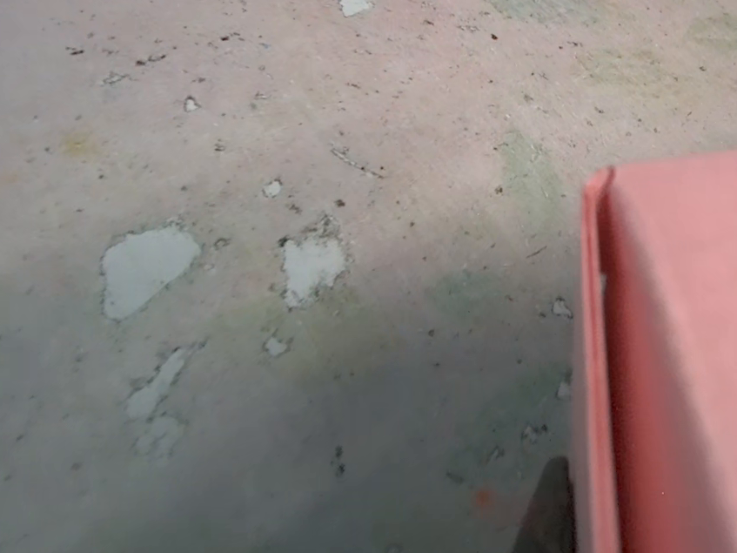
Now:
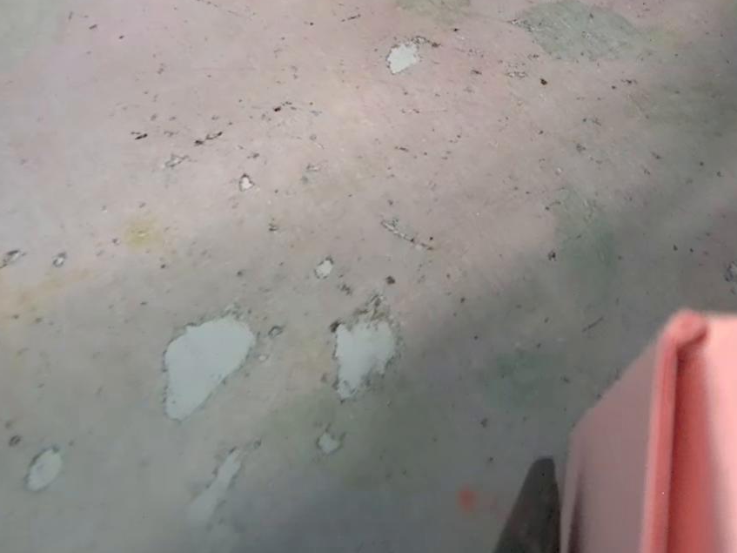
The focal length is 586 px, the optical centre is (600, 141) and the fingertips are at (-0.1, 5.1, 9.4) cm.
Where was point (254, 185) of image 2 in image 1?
[199, 108]
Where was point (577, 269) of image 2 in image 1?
[522, 203]
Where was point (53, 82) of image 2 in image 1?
out of view
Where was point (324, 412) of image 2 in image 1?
[272, 318]
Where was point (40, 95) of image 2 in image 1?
out of view
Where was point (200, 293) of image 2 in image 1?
[141, 203]
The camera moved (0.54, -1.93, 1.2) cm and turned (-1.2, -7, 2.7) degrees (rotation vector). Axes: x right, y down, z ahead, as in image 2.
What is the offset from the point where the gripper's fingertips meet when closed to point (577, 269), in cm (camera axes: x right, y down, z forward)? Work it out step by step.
In image 1: (522, 203)
Lens distortion: small
With the camera's turn undone = (522, 203) rotated by (1.2, 7, -2.7) degrees = (597, 192)
Disparity in y = 192 − 269 = -77 px
Pixels from centre = 192 − 141 = 51 px
Depth = (focal length × move down − pixels from centre × move ahead) ÷ disparity = (586 × (-1.93) − 51 × 1.2) ÷ (-77) = (-1130.98 − 61.2) ÷ (-77) = -1192.18 ÷ (-77) = 15.5 cm
Right of the camera ≈ -0.6 cm
Down from the camera ≈ 3.1 cm
Offset = (right, down, depth) − fingertips = (-0.6, 3.1, 15.5) − (-0.1, 5.1, 9.4) = (-0.5, -2.0, 6.1) cm
Is that point where the fingertips would close? no
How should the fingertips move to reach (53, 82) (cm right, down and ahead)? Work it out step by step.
In image 1: out of view, so can't triangulate
Depth ≈ 17.8 cm
Right of the camera = (x − centre x) × depth ÷ focal length = (53 − 600) × 17.8 ÷ 586 = -16.6 cm
Down from the camera = (y − centre y) × depth ÷ focal length = (82 − 141) × 17.8 ÷ 586 = -1.8 cm
Offset = (right, down, depth) − fingertips = (-16.6, -1.8, 17.8) − (-0.1, 5.1, 9.4) = (-16.5, -6.9, 8.4) cm
Is that point where the fingertips would close? no
